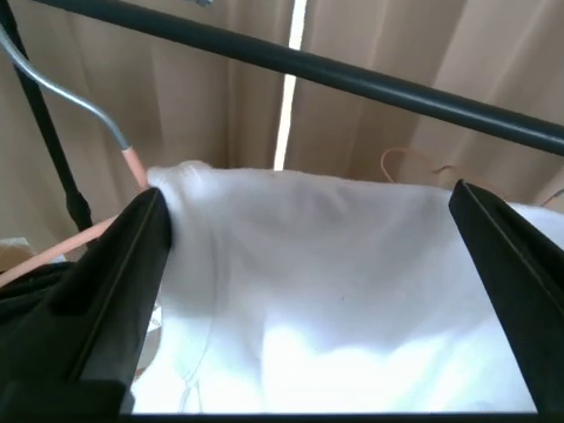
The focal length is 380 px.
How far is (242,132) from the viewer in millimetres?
638

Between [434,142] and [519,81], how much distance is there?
129mm

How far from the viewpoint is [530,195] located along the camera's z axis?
1.818 ft

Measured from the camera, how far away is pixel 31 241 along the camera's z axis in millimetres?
1045

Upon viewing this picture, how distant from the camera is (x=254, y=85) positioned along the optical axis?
56.1cm

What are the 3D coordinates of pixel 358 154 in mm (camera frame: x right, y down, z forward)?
(125, -93, 618)

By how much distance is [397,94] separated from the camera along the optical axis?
31.1 cm

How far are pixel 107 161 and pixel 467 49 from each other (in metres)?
0.67

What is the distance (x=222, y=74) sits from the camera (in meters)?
0.58

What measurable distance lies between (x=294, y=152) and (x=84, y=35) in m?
0.36

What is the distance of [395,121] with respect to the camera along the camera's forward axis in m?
0.55

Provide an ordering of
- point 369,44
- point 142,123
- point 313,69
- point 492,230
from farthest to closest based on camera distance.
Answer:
point 142,123
point 369,44
point 313,69
point 492,230

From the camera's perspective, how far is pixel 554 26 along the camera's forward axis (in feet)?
1.35

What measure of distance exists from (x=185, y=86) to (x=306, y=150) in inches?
8.68

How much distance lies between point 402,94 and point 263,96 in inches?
11.80

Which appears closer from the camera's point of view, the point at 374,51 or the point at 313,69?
the point at 313,69

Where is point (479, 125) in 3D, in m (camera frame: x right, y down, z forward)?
(0.158, -0.069, 0.299)

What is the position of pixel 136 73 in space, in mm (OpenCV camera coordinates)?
(-232, -221, 601)

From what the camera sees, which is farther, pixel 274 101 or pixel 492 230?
pixel 274 101

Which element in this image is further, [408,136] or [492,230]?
[408,136]

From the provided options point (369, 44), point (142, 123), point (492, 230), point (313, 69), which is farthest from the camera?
point (142, 123)

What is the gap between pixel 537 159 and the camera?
1.668ft

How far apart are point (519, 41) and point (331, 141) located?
0.28 metres
